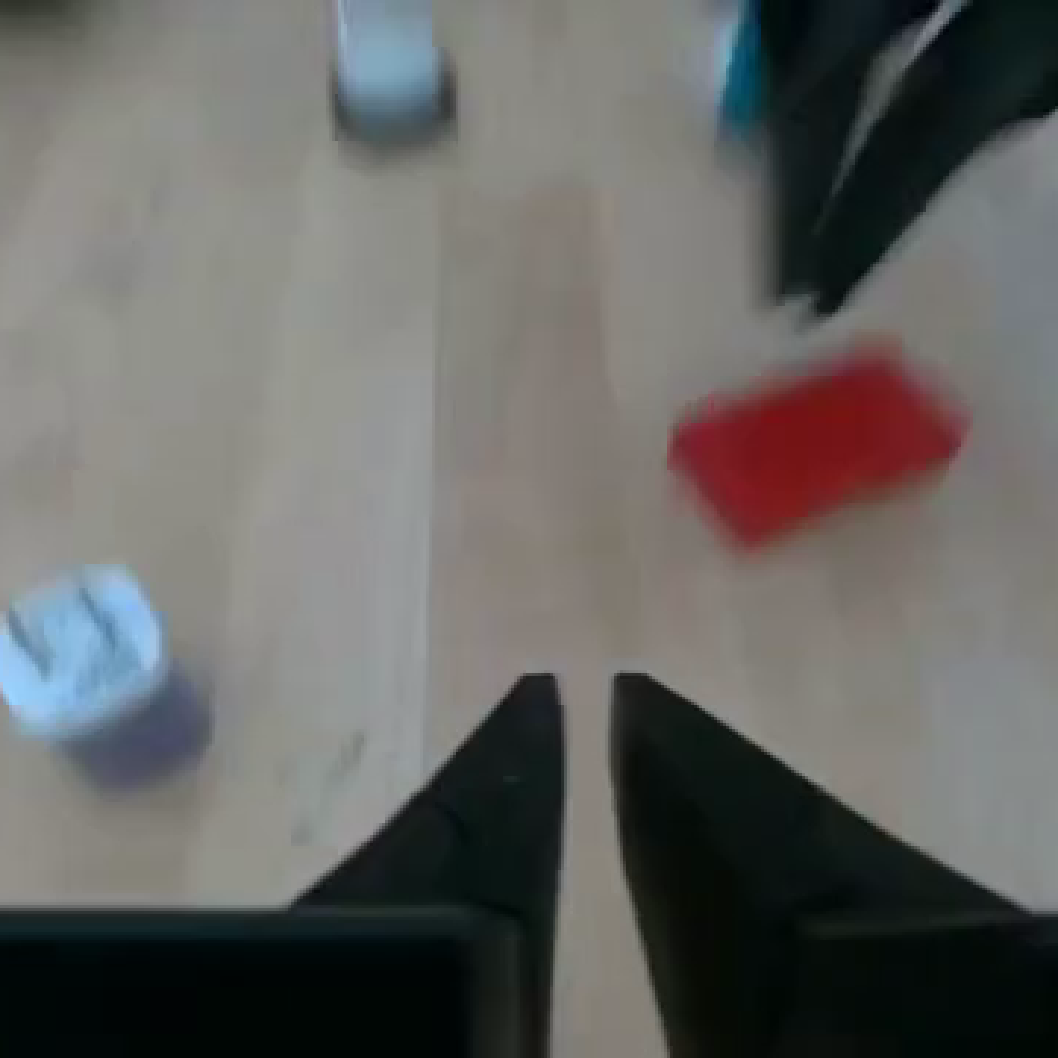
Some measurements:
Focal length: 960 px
will need to grip the red block located at x=827, y=436, how wide is it
(A) 6.6 cm (B) 3.3 cm (C) 4.7 cm
Answer: B
Need to know how long the red block located at x=827, y=436 is before moving on.
(A) 12.1 cm (B) 25.5 cm (C) 5.8 cm
Answer: C
Along the viewing direction, how far away is the red block located at x=827, y=436?
(A) 21.8 cm (B) 5.6 cm (C) 11.0 cm
Answer: A
